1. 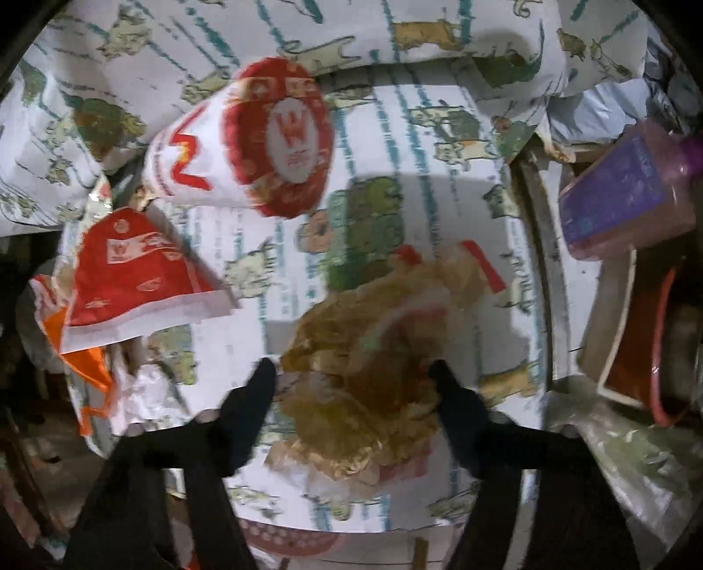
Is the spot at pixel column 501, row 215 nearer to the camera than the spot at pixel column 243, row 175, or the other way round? The spot at pixel column 243, row 175.
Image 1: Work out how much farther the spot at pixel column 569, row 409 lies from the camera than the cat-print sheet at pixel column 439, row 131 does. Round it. 8 cm.
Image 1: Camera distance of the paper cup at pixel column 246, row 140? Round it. 9 cm.
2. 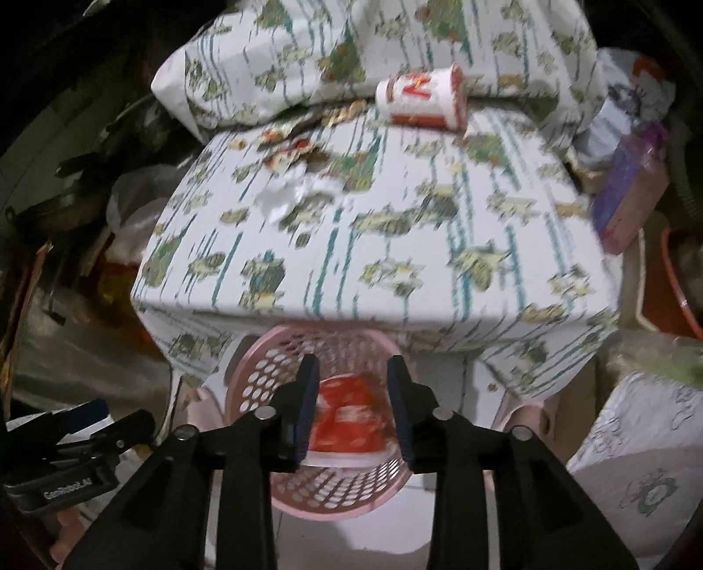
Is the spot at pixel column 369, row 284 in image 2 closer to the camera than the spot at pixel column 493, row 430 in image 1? No.
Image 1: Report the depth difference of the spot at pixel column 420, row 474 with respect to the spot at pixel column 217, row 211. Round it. -4 cm.
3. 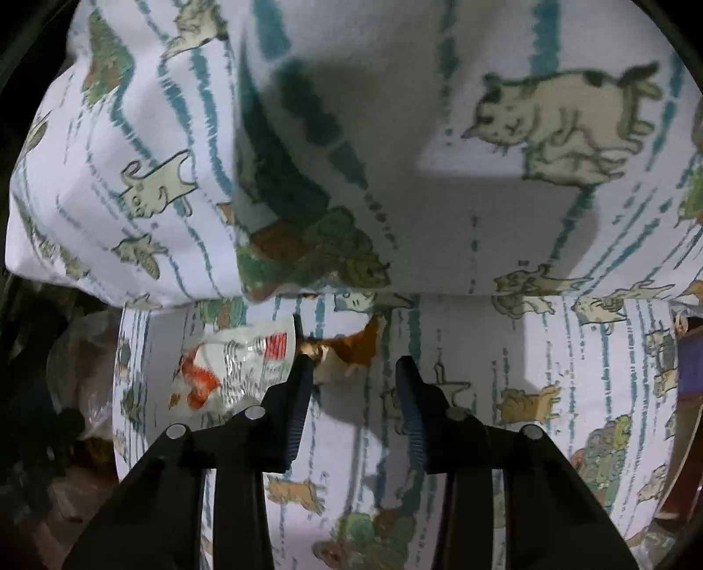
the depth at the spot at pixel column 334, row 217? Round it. 6 cm.
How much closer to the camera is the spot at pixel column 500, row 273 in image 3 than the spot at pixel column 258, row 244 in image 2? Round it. 16 cm.
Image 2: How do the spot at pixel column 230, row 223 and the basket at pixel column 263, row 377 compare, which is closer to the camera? The spot at pixel column 230, row 223.
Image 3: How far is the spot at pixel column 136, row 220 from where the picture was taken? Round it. 11 cm.
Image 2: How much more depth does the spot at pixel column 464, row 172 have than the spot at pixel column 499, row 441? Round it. 17 cm.
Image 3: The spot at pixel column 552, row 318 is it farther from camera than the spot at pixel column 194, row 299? No.
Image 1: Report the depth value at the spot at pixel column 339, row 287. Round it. 15 cm.
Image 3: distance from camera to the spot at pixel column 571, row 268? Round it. 7 cm.
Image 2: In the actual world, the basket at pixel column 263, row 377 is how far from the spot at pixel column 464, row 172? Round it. 35 cm.
